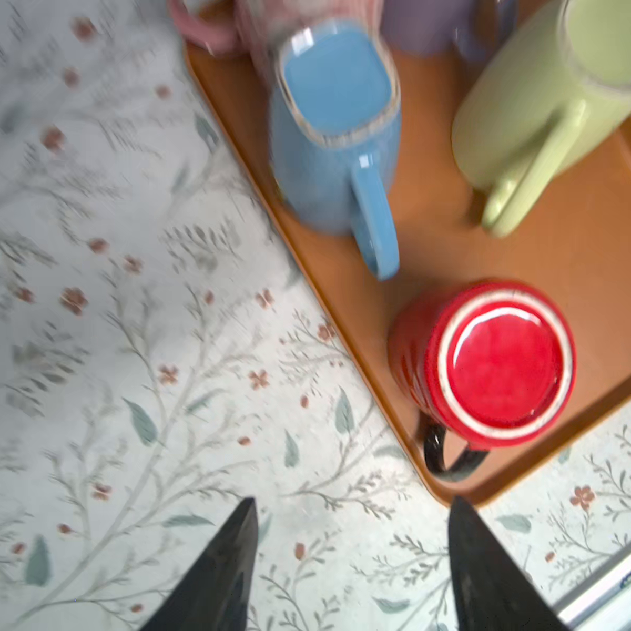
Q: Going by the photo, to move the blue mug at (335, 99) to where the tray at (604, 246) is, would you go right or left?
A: right
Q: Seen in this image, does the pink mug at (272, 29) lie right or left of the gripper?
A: left
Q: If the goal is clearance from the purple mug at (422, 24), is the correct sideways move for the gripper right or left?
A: left
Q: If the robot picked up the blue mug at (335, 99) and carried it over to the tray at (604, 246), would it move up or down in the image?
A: down
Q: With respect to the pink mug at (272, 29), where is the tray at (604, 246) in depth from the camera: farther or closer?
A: farther
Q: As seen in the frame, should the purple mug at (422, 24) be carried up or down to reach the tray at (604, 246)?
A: down
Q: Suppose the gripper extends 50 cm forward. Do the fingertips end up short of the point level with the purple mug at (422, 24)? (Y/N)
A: N
